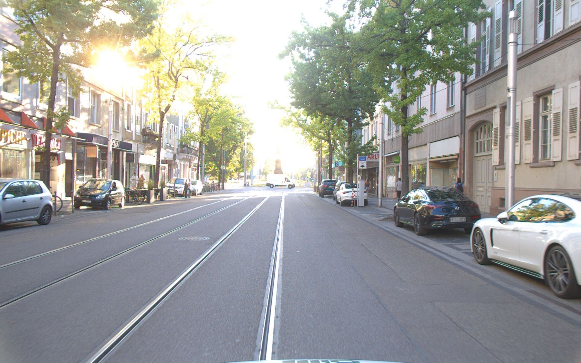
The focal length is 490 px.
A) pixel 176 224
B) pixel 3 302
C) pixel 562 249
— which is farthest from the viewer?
pixel 176 224

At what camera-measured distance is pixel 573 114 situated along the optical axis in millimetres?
15694

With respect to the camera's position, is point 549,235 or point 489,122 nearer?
point 549,235

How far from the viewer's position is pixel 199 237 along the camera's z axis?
12.9 metres

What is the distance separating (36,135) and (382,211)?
19.3 m

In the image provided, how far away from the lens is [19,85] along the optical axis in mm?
25509

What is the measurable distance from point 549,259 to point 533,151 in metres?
12.2

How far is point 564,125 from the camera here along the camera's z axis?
642 inches

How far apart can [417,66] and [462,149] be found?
23.5 ft

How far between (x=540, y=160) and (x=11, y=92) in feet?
82.1

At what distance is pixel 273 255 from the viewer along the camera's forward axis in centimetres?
999

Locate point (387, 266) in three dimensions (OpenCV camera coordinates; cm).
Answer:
(172, 157, 911)

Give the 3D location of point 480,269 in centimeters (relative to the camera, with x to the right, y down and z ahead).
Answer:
(346, 162, 909)

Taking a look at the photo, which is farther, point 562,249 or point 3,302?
point 562,249

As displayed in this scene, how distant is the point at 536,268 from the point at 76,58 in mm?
18407

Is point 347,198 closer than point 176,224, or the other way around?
point 176,224

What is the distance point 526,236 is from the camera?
26.6ft

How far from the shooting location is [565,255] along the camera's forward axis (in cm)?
700

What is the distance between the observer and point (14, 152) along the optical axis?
25.0 metres

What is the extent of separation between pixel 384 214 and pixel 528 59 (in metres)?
8.97

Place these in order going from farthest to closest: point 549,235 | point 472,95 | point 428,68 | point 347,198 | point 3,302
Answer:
point 347,198 > point 472,95 > point 428,68 > point 549,235 > point 3,302

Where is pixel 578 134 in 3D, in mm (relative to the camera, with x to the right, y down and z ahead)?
(8952, -1325, 15438)

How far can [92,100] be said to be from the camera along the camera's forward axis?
35591mm
